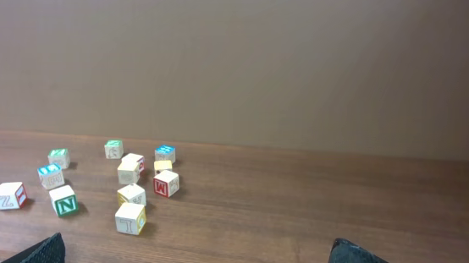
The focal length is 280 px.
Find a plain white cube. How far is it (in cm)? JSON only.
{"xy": [130, 219], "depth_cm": 35.7}
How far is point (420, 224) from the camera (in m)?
0.39
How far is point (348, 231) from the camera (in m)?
0.38
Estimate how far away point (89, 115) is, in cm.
67.5
